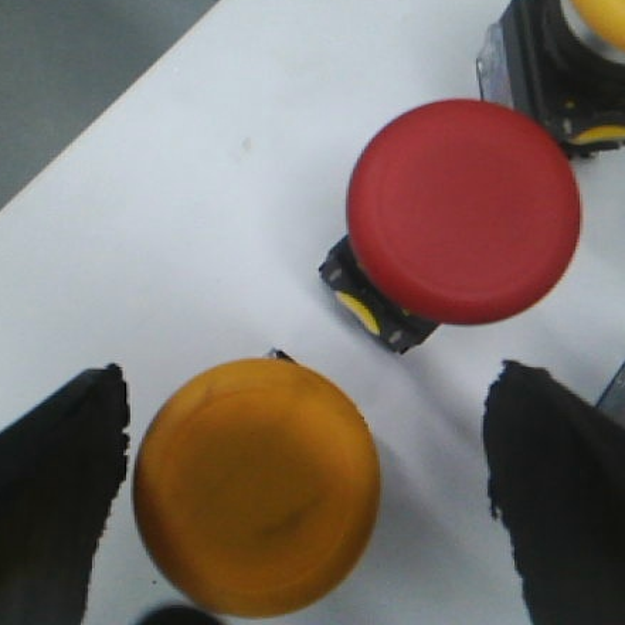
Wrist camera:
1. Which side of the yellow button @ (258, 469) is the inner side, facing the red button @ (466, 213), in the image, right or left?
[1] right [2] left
[1]
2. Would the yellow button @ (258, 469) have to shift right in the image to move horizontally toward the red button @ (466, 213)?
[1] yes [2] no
[1]
